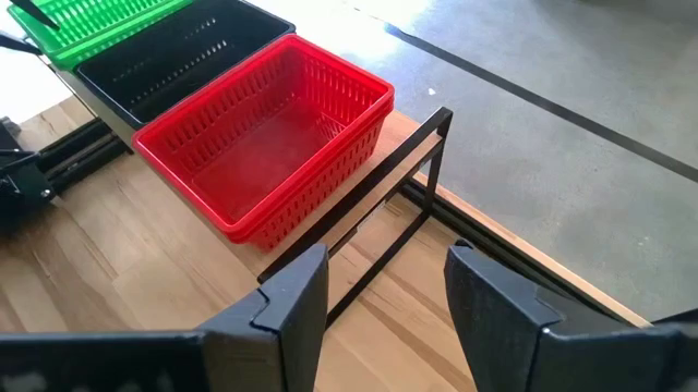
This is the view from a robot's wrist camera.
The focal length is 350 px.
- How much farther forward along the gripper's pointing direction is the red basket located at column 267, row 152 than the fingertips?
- ~20.5 centimetres.
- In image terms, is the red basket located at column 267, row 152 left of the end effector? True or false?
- True.
